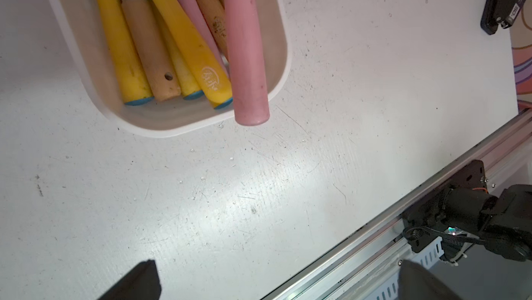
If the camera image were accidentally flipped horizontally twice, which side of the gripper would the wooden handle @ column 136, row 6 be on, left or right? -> Left.
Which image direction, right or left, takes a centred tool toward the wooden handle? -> Left.
